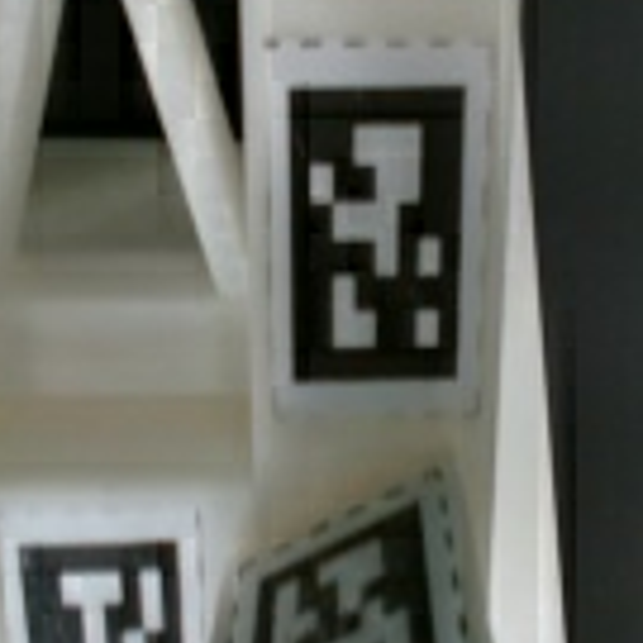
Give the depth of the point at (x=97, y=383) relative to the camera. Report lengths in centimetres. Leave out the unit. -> 9.8
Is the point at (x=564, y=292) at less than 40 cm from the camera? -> yes
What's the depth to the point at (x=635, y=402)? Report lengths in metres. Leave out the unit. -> 0.196
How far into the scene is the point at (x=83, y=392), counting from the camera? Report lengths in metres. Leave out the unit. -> 0.098
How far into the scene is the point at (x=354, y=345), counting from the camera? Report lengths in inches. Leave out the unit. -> 3.4
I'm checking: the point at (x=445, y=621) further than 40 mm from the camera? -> yes
